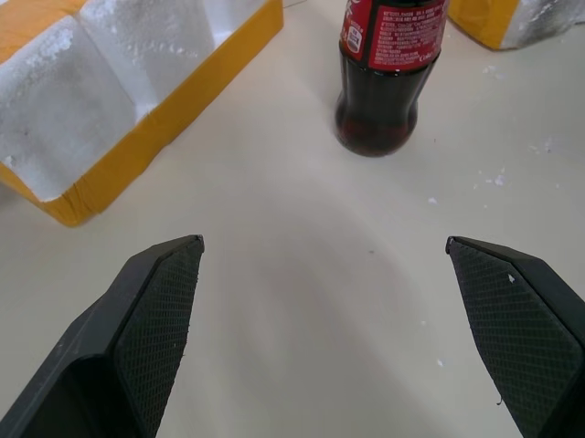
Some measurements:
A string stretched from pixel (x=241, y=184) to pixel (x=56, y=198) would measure 11.1cm.
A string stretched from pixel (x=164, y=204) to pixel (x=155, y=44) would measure 10.0cm.
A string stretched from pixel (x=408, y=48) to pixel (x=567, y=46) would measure 18.8cm.
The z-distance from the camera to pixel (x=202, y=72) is 26.3cm.
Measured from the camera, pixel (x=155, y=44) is 22.2cm away.
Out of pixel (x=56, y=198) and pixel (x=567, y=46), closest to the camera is pixel (x=56, y=198).
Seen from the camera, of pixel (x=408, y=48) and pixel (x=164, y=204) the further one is pixel (x=164, y=204).
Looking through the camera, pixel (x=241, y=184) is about 23.7cm away.
